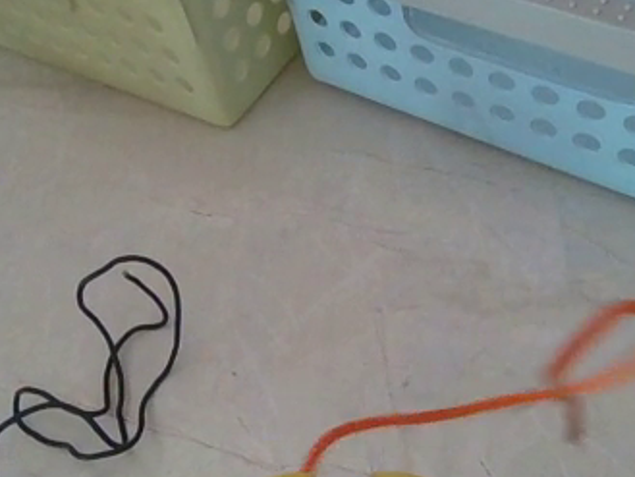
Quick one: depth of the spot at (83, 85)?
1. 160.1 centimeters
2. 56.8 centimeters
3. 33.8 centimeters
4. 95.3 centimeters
3. 33.8 centimeters
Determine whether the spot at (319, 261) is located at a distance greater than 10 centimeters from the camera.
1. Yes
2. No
1. Yes
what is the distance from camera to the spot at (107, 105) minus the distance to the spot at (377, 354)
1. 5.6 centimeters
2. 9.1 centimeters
2. 9.1 centimeters
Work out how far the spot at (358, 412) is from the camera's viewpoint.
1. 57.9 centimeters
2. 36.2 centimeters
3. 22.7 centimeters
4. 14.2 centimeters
3. 22.7 centimeters
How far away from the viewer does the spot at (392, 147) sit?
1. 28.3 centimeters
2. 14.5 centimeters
1. 28.3 centimeters
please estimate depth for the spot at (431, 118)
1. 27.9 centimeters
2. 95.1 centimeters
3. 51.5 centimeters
1. 27.9 centimeters
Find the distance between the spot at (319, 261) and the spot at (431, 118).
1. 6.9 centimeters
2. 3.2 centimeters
1. 6.9 centimeters
